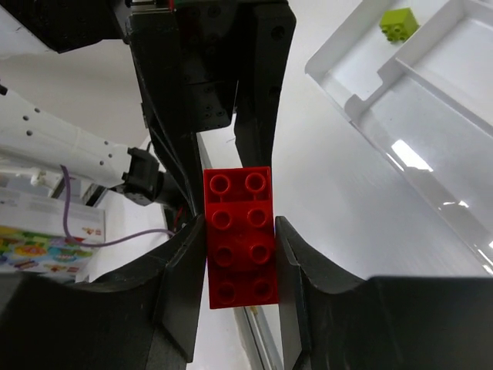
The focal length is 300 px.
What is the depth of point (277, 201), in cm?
44.3
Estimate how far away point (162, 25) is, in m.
0.133
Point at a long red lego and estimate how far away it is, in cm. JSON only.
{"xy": [239, 193], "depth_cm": 14.1}
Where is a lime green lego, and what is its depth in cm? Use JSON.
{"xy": [399, 25], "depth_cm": 35.1}
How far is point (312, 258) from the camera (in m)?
0.091
